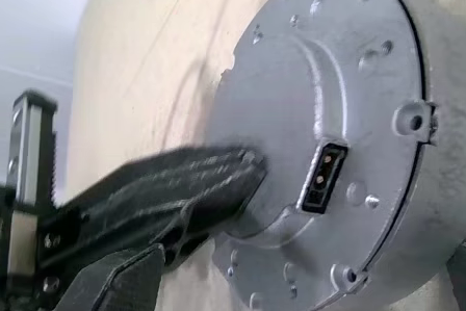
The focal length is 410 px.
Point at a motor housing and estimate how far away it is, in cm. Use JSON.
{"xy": [449, 183], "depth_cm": 8.3}
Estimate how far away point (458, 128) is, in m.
0.083
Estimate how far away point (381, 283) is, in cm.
9.1
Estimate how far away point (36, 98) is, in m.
0.154
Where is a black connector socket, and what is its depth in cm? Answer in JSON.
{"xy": [321, 176], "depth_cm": 9.4}
